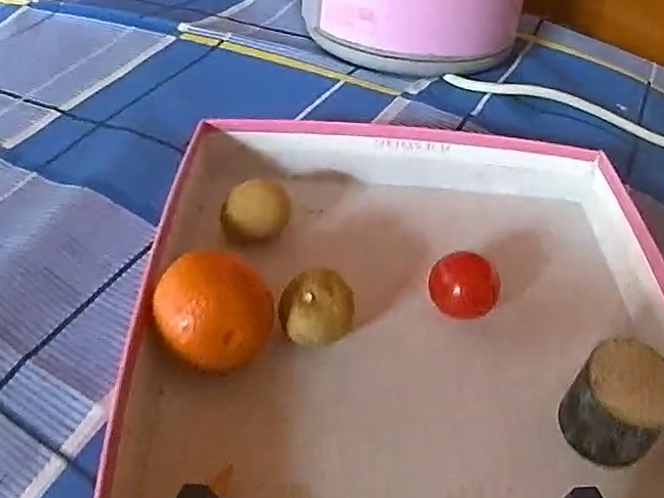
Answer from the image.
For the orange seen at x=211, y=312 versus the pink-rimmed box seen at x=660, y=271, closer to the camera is the orange.
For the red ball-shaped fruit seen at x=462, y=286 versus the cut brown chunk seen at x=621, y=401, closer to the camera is the cut brown chunk.
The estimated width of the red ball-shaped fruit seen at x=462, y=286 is 2.6cm.
